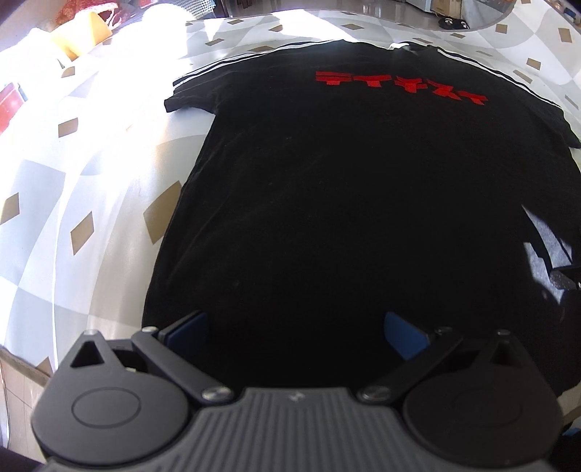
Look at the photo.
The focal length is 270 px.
dist the diamond-patterned cloth at pixel (x=84, y=174) to the black T-shirt at pixel (x=345, y=189)?
Answer: 367 mm.
What distance separates pixel (x=190, y=193) from pixel (x=133, y=58)?
Answer: 589 mm.
If I drew a straight line from pixel (x=387, y=342) to pixel (x=236, y=275), how long would it be?
Answer: 94 mm.
How far back from the diamond-patterned cloth at pixel (x=84, y=174) is pixel (x=133, y=58) along the optical axis?
Answer: 152 mm.
Judging by depth only, is pixel (x=300, y=37) nearer to the viewer than the black T-shirt at pixel (x=345, y=189)? Answer yes or no.
Answer: No.
